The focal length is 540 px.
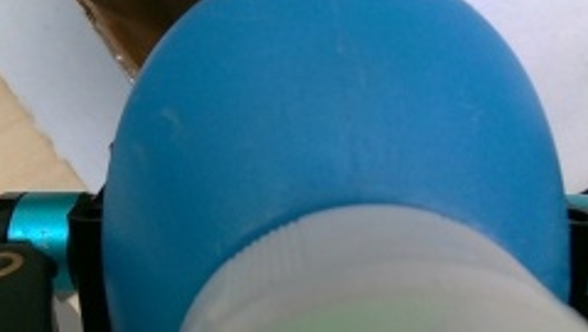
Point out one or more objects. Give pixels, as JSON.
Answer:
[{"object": "bottle", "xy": [333, 143]}]

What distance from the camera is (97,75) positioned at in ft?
1.24

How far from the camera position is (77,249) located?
9.6 centimetres

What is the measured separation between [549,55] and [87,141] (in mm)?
343

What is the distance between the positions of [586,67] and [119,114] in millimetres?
342

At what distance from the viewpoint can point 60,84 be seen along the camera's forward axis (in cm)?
37.8

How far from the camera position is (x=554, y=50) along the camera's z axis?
15.36 inches

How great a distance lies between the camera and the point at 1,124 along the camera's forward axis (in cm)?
38.7

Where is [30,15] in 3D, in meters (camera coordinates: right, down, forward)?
(-0.186, -0.106, 0.363)

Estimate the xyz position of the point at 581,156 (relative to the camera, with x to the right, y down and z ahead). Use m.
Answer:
(0.217, -0.008, 0.415)

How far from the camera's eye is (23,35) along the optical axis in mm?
367

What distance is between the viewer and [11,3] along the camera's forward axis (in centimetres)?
36.0

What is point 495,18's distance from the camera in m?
0.38
